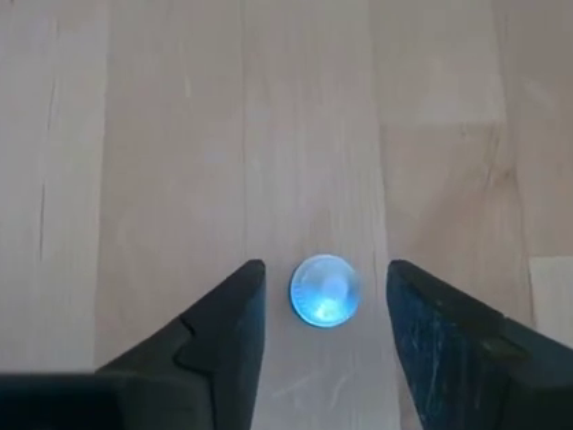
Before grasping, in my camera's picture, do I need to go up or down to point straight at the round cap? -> Down
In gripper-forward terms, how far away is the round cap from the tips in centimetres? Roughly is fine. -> 2 cm
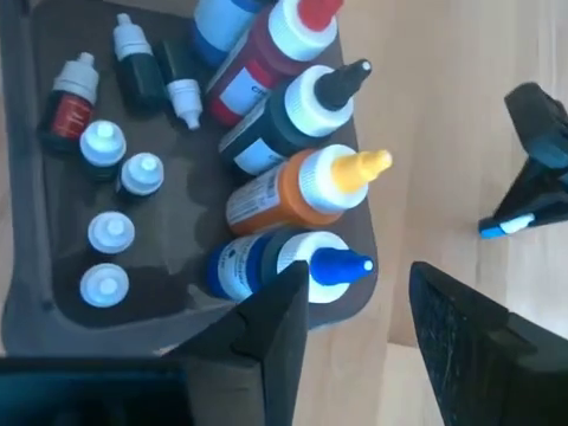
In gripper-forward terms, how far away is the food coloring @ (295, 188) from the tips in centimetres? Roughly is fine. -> 6 cm
